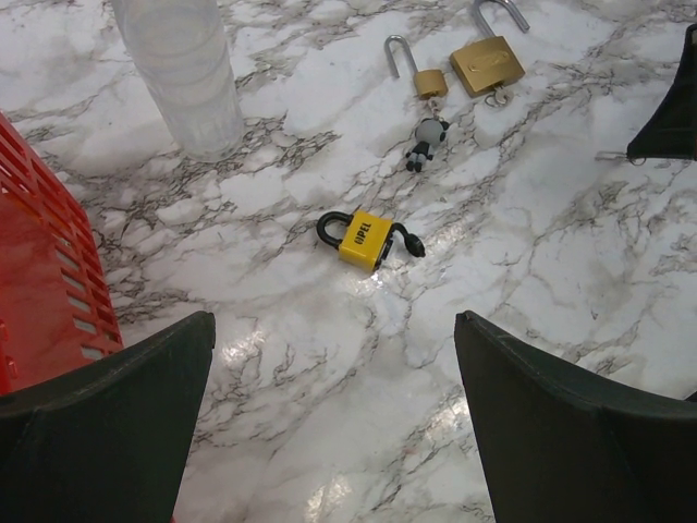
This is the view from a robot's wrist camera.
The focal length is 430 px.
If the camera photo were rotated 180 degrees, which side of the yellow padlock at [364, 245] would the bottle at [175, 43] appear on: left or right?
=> Right.
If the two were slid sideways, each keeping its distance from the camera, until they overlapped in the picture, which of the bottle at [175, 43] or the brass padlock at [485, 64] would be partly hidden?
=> The brass padlock.
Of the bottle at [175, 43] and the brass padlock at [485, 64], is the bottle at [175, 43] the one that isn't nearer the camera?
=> No.
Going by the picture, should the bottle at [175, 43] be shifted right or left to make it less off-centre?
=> Right.
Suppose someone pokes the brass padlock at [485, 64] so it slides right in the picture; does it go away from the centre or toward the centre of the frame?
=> Away from the centre.
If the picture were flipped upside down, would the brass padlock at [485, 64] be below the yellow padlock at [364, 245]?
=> Yes.
